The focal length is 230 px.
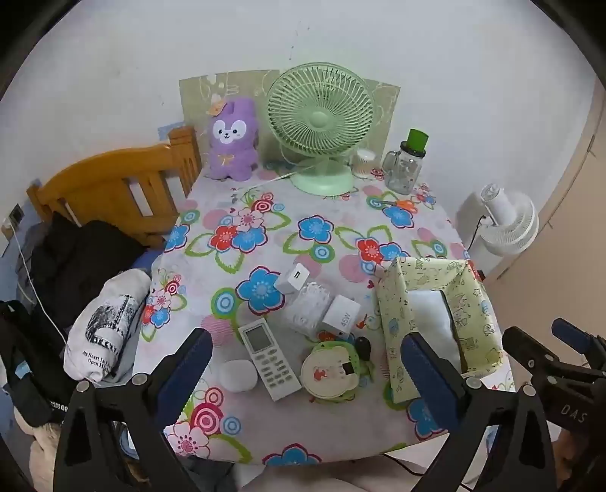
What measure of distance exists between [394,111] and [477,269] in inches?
48.90

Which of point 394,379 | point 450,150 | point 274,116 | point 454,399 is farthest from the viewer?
point 450,150

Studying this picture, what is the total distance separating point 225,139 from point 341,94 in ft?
1.03

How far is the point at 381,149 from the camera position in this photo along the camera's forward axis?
0.64 m

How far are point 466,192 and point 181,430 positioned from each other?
113.2cm

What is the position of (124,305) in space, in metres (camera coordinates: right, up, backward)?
(-0.475, -0.107, -0.467)

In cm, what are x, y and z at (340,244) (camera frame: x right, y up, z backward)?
(7.1, 4.0, -46.9)

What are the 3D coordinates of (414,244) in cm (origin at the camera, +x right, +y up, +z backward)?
(24.8, 4.6, -48.7)

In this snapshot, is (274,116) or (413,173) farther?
(413,173)

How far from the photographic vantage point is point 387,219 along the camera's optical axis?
1.733 feet

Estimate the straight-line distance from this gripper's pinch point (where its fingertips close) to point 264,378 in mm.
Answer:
207

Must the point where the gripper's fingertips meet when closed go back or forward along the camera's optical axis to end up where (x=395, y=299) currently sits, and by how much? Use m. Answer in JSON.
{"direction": "forward", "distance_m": 0.185}

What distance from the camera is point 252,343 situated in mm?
318

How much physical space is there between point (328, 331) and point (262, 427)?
0.591 ft

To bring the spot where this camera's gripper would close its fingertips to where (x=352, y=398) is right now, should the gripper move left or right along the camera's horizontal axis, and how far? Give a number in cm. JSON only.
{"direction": "right", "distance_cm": 6.8}

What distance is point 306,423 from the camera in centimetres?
26.9

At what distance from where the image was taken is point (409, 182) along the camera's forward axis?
22.13 inches

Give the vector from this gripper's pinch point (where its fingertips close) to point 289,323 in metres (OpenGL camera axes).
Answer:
(-0.024, -0.056, -0.222)

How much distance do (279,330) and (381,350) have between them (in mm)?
167

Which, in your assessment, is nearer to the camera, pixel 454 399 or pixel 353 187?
pixel 454 399

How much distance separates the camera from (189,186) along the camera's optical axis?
631mm

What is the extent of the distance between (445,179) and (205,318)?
88.4 cm

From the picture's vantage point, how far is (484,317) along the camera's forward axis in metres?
0.28

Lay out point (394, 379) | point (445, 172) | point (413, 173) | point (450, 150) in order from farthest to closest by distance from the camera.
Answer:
1. point (445, 172)
2. point (450, 150)
3. point (413, 173)
4. point (394, 379)

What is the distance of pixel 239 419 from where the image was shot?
0.864 feet

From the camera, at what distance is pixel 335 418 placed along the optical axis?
27.5 centimetres

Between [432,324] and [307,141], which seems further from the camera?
[307,141]
